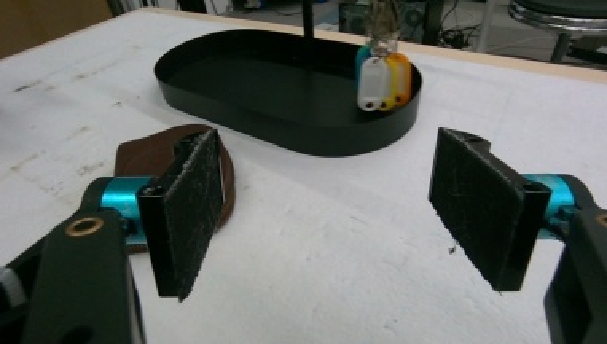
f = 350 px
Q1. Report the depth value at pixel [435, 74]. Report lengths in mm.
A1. 371 millimeters

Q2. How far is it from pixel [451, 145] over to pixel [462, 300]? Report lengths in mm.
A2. 121 millimeters

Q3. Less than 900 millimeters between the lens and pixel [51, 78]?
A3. yes

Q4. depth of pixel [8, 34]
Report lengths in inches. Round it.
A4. 59 inches

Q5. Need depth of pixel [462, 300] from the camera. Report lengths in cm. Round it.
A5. 18 centimeters

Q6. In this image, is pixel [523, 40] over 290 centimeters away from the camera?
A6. no

